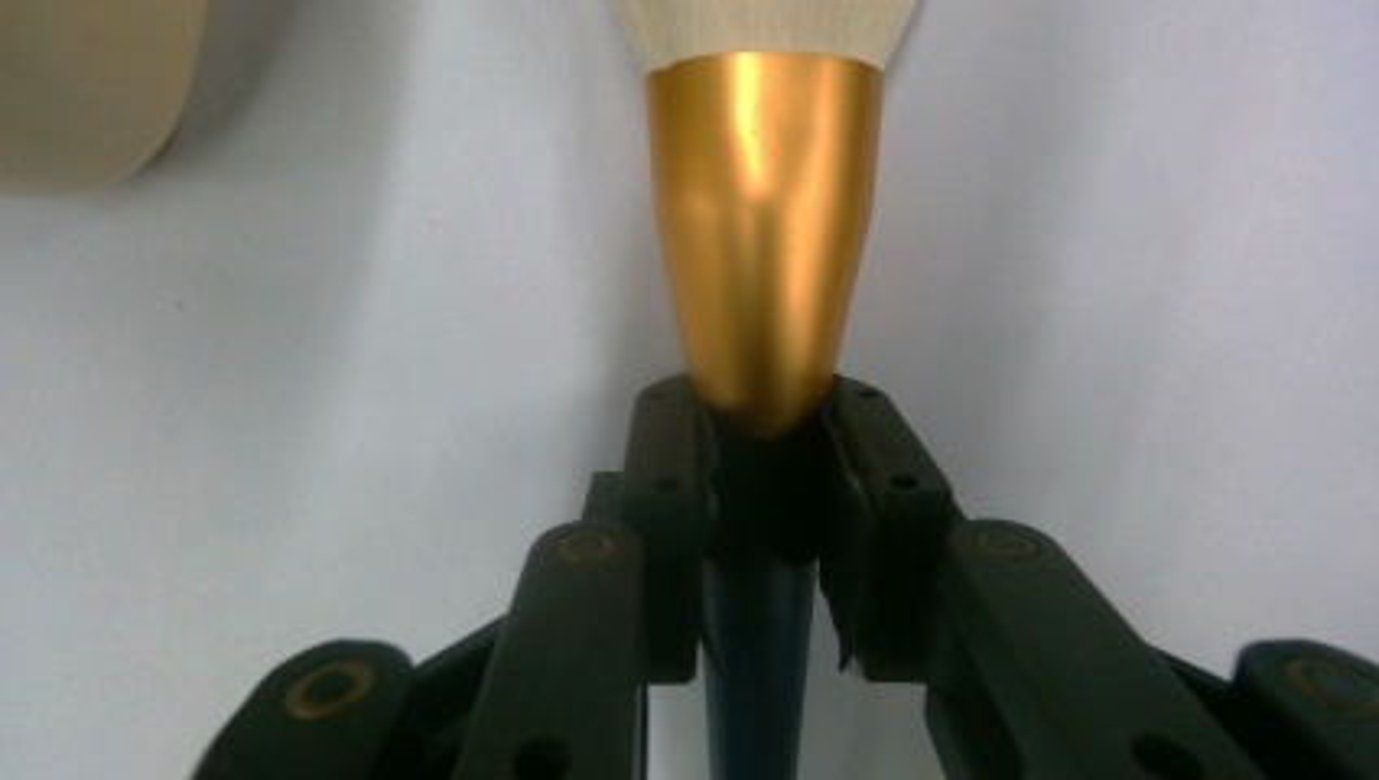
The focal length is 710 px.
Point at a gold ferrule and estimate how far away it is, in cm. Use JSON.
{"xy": [762, 118], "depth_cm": 7.3}
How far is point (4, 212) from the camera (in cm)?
9.6
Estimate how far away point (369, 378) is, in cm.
10.3
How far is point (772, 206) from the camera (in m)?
0.074
